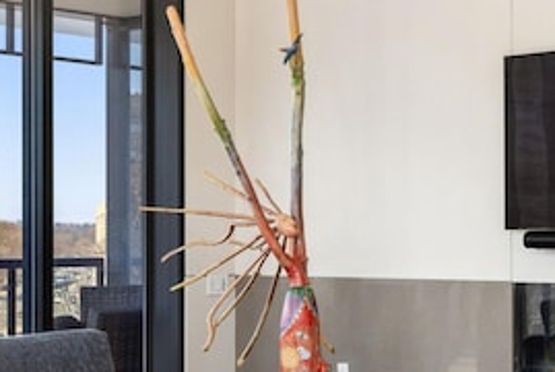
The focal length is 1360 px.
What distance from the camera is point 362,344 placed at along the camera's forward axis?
678cm

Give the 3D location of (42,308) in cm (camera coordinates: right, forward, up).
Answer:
(-113, 644, -59)

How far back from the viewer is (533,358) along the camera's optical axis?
6.14 meters

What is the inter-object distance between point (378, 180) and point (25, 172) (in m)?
1.73

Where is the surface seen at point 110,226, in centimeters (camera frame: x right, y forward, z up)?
(-86, 691, -21)

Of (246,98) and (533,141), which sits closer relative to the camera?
(533,141)

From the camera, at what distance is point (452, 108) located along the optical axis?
6452 mm

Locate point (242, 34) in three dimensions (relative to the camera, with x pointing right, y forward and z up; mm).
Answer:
(-193, 7413, 824)

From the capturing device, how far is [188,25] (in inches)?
283

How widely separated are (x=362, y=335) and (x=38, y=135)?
188 centimetres

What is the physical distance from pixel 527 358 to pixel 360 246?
1.08m

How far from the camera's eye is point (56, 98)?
6633 millimetres

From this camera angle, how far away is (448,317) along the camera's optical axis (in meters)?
6.41

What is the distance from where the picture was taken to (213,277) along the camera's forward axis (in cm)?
728

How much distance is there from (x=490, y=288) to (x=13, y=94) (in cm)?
241

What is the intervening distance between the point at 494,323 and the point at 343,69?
154 cm

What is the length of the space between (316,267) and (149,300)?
0.91 metres

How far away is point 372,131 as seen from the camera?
6773 mm

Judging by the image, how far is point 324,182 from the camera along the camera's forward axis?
6986 mm
